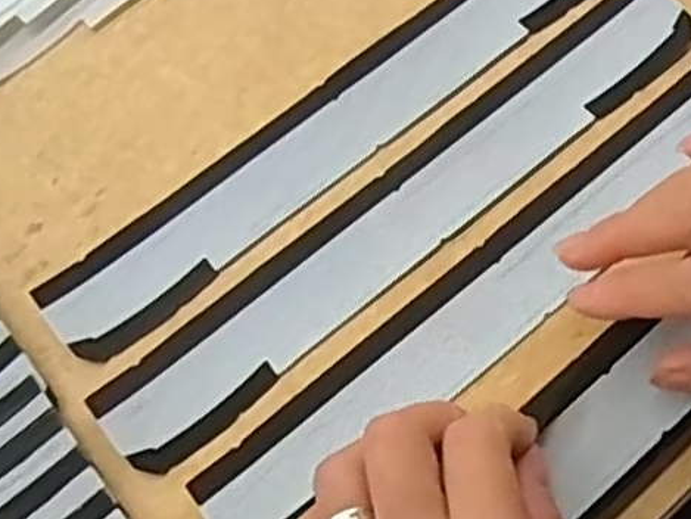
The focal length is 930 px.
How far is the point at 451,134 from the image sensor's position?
0.348m

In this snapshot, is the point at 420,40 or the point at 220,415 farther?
the point at 420,40

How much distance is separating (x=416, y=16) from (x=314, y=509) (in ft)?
0.633

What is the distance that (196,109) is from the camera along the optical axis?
0.358m

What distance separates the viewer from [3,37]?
1.191 feet

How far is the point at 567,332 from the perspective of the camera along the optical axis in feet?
1.057

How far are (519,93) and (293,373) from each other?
0.134 meters

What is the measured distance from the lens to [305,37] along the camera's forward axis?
36.2cm

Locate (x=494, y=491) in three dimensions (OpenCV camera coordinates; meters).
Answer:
(0.039, 0.061, 0.246)

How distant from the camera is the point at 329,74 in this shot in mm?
356

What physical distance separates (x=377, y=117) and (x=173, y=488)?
15.1 cm

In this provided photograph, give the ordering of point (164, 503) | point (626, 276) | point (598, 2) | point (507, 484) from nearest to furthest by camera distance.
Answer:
1. point (507, 484)
2. point (626, 276)
3. point (164, 503)
4. point (598, 2)

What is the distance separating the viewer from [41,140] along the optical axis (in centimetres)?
35.9

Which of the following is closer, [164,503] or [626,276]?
[626,276]

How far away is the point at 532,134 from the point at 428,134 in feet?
0.129

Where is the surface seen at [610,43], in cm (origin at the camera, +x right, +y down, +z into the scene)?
(10.2, -8.3, 34.9)

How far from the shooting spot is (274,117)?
1.160 ft

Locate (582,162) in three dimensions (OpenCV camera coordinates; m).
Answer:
(0.088, -0.036, 0.339)

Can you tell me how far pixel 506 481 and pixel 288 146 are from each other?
15.5 cm

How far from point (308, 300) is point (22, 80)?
0.468 ft

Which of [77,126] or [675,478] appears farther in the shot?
[77,126]

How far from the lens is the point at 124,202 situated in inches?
13.81

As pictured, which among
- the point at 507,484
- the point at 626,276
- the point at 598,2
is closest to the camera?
the point at 507,484
